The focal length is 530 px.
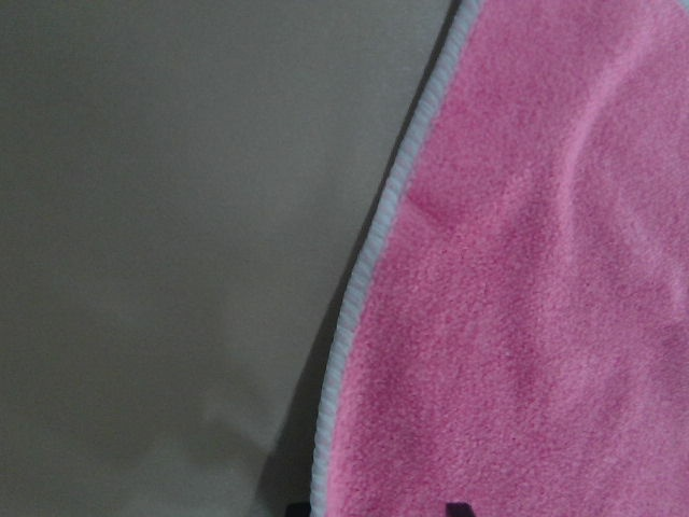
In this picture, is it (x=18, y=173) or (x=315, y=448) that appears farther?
(x=315, y=448)

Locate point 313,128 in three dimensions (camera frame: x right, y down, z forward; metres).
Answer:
(-0.024, -0.042, 0.168)

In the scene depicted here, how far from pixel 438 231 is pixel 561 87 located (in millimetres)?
75

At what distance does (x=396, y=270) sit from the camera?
7.16 inches

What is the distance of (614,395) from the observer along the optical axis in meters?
0.222

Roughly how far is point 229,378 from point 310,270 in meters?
0.042

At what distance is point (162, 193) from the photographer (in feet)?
0.501

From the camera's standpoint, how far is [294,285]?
170mm

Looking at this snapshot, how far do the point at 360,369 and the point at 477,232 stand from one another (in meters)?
0.064

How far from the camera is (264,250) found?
165 mm

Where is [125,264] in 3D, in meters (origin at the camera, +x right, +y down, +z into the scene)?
(-0.076, 0.001, 0.151)

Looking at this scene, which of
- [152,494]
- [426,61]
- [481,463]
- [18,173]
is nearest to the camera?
[18,173]

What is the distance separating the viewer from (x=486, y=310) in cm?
19.5

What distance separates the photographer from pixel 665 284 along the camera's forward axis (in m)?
0.226

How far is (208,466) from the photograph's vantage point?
165 mm

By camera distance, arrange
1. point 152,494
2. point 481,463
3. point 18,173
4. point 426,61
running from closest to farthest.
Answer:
point 18,173 → point 152,494 → point 426,61 → point 481,463

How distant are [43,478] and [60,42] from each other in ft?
0.396

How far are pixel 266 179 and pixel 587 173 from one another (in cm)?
12.5

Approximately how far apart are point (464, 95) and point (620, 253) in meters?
0.094

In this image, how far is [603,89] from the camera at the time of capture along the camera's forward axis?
208 millimetres

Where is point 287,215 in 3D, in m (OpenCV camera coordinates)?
(-0.032, -0.014, 0.167)

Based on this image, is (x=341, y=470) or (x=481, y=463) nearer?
(x=341, y=470)

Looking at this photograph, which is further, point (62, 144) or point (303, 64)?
point (303, 64)
